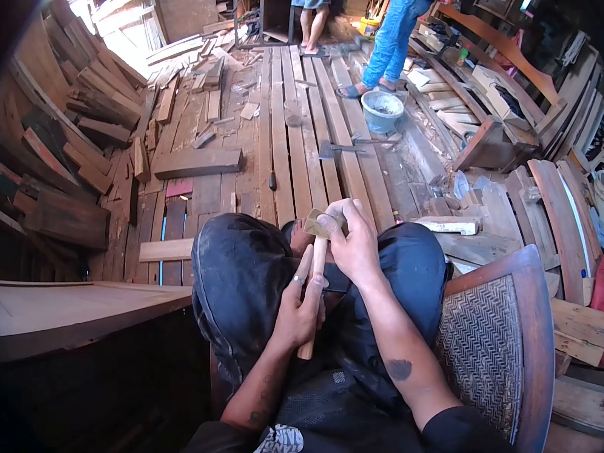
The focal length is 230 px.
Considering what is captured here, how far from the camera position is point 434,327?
0.36 meters

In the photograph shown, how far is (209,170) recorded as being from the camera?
1273 mm

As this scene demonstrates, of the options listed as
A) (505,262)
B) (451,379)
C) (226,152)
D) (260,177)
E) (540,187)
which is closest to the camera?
(505,262)

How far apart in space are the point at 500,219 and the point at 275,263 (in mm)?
967

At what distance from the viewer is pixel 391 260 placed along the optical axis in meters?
0.38

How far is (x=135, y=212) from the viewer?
1.20 meters

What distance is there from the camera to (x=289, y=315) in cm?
34.1

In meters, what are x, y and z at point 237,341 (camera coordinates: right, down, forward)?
(-0.112, 0.191, 0.345)

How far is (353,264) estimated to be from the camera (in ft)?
1.12

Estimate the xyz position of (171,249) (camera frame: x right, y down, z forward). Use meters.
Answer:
(-0.696, 0.121, 1.086)

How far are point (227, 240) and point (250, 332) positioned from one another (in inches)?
6.07

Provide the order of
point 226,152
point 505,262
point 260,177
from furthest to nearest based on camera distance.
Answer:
point 226,152 > point 260,177 > point 505,262

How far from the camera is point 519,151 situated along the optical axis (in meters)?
1.05

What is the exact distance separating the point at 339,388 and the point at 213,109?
1.82m

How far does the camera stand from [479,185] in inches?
48.88

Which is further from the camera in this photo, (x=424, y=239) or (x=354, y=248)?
(x=424, y=239)

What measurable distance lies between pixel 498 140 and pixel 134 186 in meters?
2.41

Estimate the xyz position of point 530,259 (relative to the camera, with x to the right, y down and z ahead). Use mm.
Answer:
(326, 51, 210)

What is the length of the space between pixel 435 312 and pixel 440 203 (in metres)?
1.01

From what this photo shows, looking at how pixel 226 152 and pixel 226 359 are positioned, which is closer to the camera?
pixel 226 359

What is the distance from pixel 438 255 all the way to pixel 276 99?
140.5 centimetres

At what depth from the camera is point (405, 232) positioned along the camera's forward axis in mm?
393

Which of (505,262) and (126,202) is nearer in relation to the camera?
(505,262)
